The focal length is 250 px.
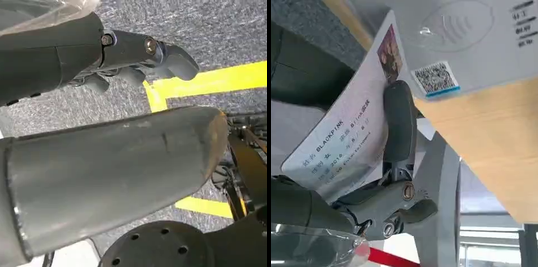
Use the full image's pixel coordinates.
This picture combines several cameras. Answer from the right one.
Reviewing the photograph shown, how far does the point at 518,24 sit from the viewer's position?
118mm

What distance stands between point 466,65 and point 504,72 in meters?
0.021

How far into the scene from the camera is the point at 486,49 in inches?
5.16

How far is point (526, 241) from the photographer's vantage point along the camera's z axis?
120.71 inches

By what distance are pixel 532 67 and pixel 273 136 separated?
2313mm

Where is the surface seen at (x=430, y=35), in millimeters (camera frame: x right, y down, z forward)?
(13, -50, 128)

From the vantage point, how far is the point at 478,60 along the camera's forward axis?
13.8cm

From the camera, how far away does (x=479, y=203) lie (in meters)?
2.852

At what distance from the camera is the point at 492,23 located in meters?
0.118

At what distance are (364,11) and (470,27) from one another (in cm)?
5.2

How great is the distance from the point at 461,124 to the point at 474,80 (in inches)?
3.73

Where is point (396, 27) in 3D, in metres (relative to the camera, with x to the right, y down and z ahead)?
(-0.004, -0.053, 0.124)

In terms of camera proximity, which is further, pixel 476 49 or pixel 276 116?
pixel 276 116

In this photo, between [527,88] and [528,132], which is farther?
[528,132]

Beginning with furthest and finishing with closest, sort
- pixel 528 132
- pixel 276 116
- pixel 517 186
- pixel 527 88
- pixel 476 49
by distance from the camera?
pixel 276 116
pixel 517 186
pixel 528 132
pixel 527 88
pixel 476 49

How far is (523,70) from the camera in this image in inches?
5.49

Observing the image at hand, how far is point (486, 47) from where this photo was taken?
0.130 m
